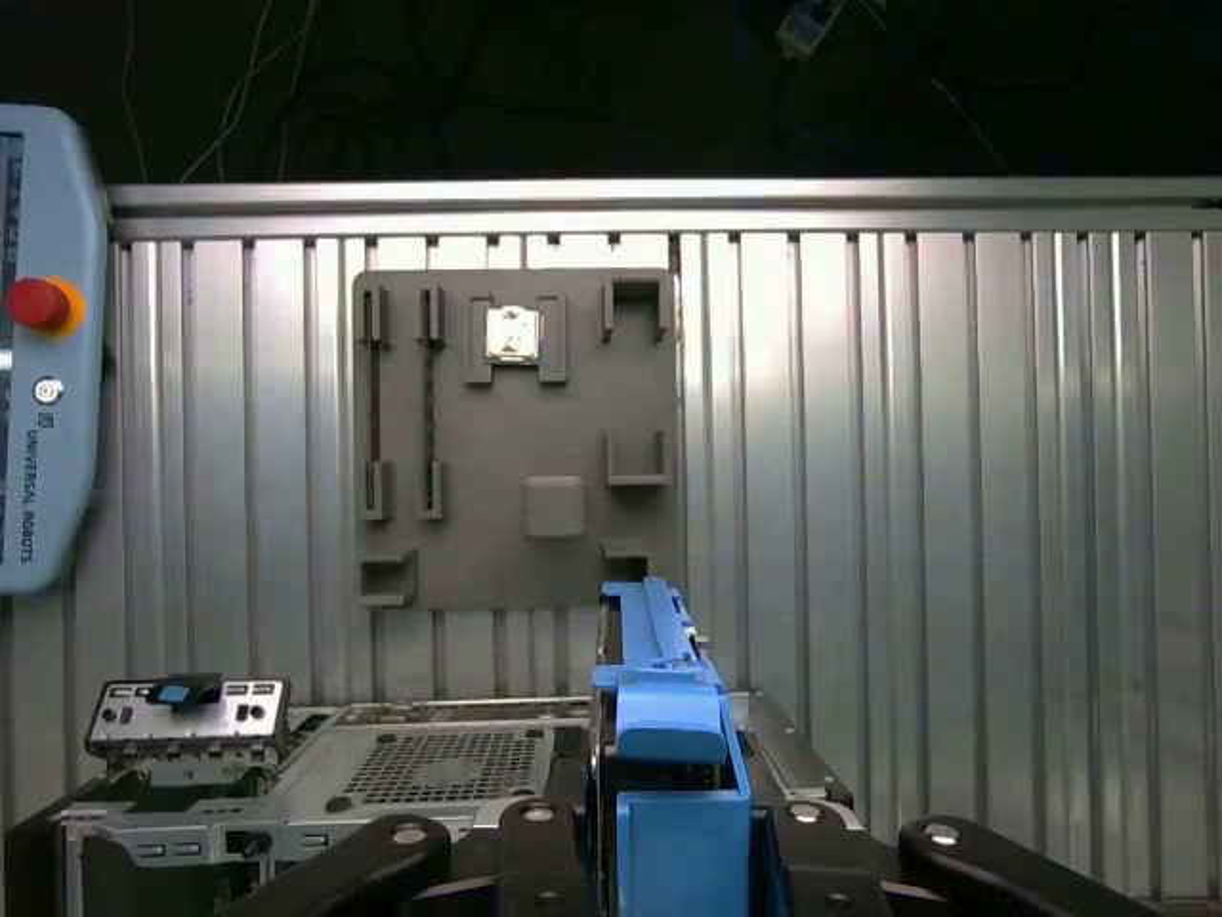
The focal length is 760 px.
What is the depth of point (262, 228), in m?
0.49
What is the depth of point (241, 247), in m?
0.49
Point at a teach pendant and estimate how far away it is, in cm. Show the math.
Location: (39, 344)
Endpoints: (54, 109), (54, 581)
Size in the image = 581 - 109 = 472 px
Physical size: about 28.6 cm
Distance = focal length * physical size / size in the image = 760 * 28.6 / 472 = 46.1 cm
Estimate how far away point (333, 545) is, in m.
0.49
